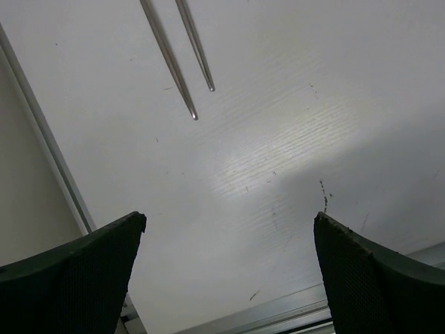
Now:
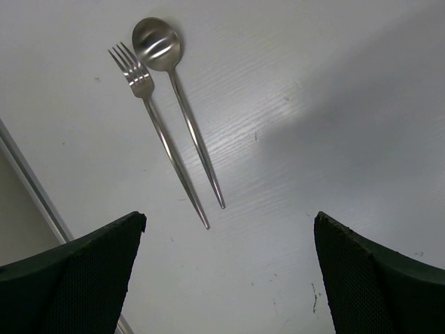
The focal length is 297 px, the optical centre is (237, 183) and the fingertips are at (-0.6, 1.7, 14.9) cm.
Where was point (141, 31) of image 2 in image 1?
out of view
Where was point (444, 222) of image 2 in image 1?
out of view
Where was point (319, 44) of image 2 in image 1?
out of view
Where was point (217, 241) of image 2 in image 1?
[204, 133]
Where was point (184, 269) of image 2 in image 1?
[169, 176]
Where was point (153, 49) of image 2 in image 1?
out of view
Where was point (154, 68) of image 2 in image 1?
out of view
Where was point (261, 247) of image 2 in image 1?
[256, 136]
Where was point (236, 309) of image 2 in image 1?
[227, 225]
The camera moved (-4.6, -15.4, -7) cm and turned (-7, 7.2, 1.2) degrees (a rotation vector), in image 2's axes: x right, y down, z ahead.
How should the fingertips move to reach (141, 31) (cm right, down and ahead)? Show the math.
In image 1: out of view, so can't triangulate
Estimated depth ≈ 29.3 cm
Right of the camera ≈ -9.7 cm
Down from the camera ≈ -15.2 cm
From the fingertips = (right, down, depth) − fingertips = (-9.7, -15.2, 29.3) − (-0.6, 1.7, 14.9) = (-9.1, -16.9, 14.4) cm
Between the fingers? no
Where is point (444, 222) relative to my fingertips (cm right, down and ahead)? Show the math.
In image 1: out of view, so can't triangulate
Estimated depth ≈ 29.6 cm
Right of the camera ≈ 20.9 cm
Down from the camera ≈ 3.9 cm
From the fingertips = (right, down, depth) − fingertips = (20.9, 3.9, 29.6) − (-0.6, 1.7, 14.9) = (21.5, 2.2, 14.7) cm
Between the fingers? no
